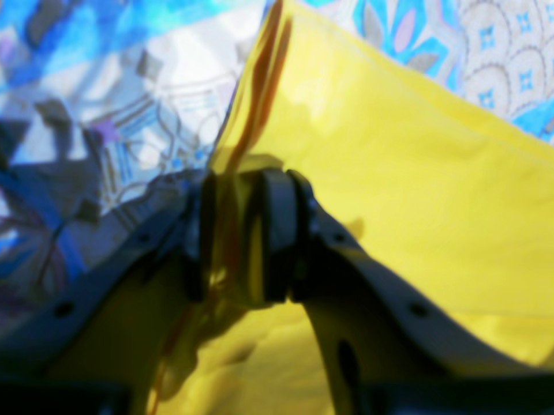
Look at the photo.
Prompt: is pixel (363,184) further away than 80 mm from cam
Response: Yes

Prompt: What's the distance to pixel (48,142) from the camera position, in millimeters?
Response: 95 mm

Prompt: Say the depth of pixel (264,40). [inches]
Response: 4.5 in

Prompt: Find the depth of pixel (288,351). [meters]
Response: 0.130 m

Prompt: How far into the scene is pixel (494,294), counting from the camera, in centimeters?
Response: 18.0 cm

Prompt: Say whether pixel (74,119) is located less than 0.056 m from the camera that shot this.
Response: No

